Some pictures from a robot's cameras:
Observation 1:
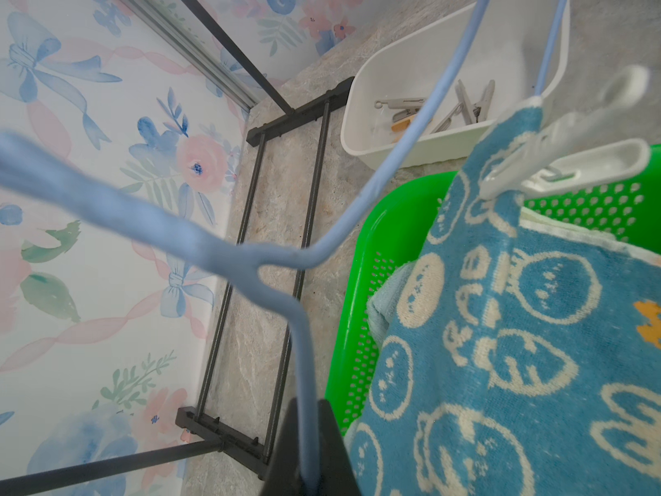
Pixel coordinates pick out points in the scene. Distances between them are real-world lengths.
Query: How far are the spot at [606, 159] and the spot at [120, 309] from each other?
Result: 61.1 centimeters
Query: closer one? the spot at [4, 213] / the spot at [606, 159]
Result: the spot at [606, 159]
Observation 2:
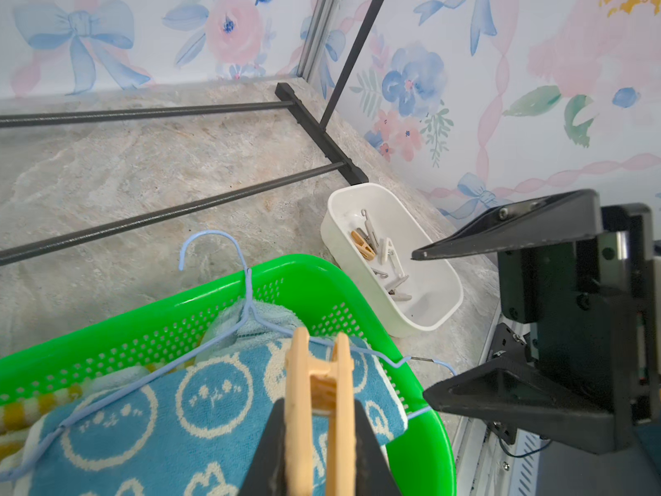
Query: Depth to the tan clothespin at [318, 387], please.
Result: 8.6 centimeters
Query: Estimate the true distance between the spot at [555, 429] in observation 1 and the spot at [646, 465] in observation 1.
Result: 3.4 centimeters
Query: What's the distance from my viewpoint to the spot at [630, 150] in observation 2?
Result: 49.4 centimeters
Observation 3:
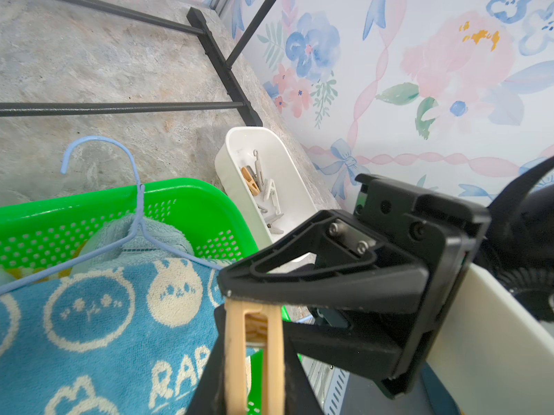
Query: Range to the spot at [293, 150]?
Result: 65.7 centimeters
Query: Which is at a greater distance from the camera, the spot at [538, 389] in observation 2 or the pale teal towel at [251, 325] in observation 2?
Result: the pale teal towel at [251, 325] in observation 2
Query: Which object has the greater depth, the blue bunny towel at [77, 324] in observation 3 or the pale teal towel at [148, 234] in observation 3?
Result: the pale teal towel
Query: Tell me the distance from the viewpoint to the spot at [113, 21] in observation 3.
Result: 39.0 centimeters
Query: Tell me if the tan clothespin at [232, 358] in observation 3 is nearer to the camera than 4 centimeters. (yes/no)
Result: no
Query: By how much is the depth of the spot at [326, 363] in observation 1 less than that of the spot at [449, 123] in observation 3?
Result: 19.5 centimeters
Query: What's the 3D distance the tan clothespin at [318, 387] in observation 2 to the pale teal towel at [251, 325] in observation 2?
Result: 17.9 centimeters
